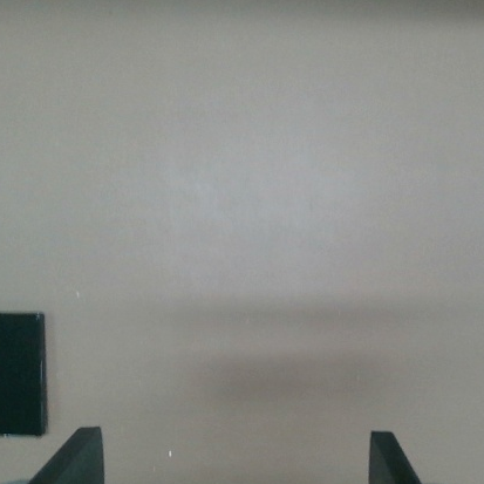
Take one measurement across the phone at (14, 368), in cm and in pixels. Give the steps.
Physical size ≈ 15.4 cm
Edge pixels: (14, 312), (16, 434)
Apparent size = √((16 − 14)² + (434 − 312)²) = 122 px
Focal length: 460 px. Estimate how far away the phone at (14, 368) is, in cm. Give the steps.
Depth = focal length × physical size / apparent size = 460 × 15.4 / 122 = 58.1 cm
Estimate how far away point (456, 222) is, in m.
0.555
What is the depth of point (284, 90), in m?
0.542
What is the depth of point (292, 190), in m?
0.551
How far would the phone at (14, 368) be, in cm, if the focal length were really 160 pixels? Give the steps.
Depth = focal length × physical size / apparent size = 160 × 15.4 / 122 = 20.2 cm
